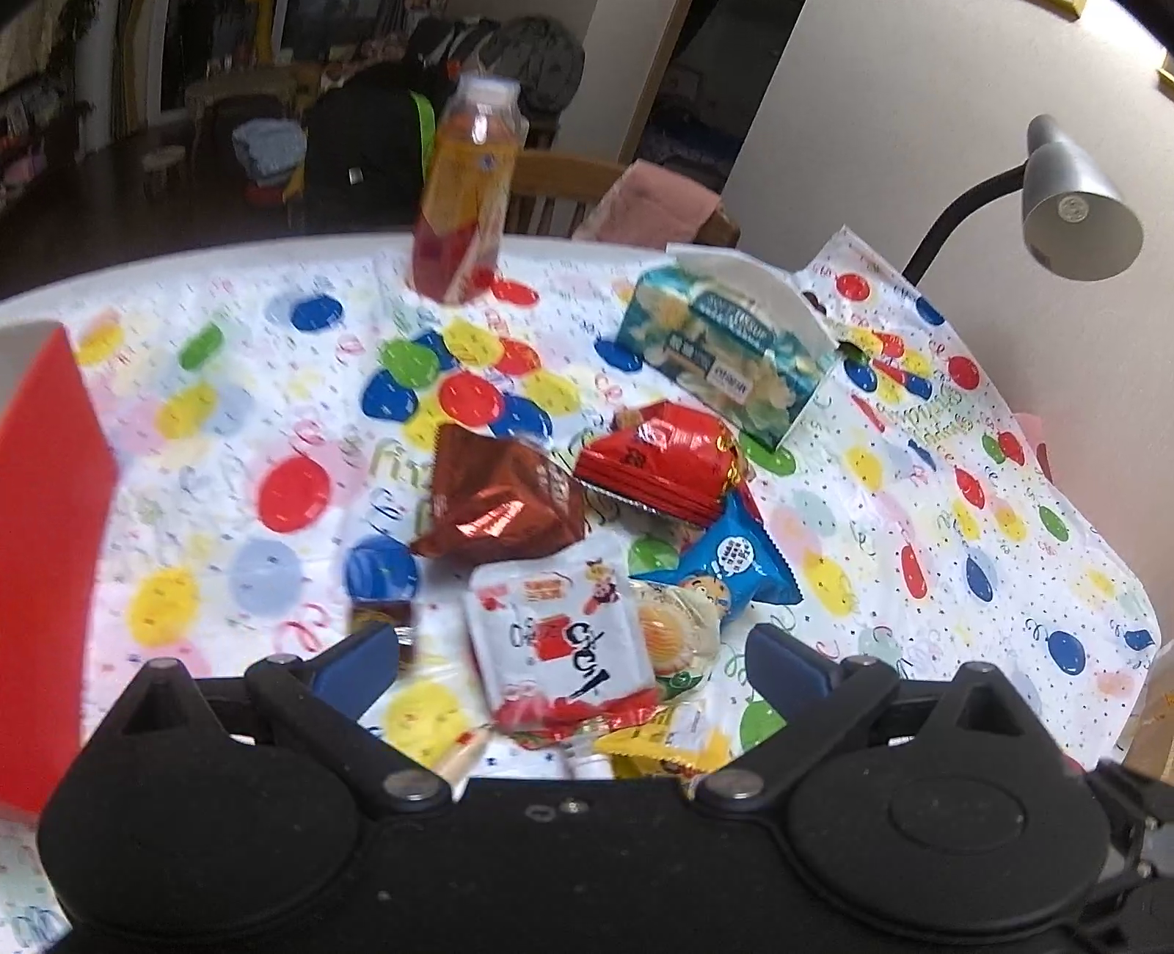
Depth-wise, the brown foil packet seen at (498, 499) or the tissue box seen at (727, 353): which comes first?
brown foil packet
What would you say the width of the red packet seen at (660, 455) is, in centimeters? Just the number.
8.0
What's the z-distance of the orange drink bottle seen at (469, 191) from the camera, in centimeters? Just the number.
34.5
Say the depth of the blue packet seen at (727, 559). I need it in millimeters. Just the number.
260
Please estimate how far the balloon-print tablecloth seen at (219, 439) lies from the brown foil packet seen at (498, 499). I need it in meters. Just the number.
0.182
